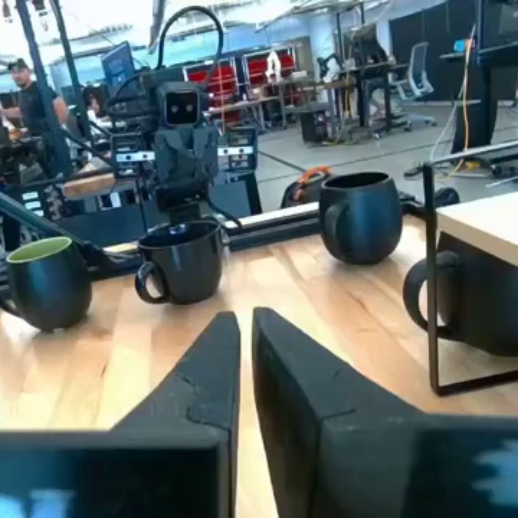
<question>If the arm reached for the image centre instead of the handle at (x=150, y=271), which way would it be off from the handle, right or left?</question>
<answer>right</answer>
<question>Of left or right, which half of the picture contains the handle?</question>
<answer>left</answer>
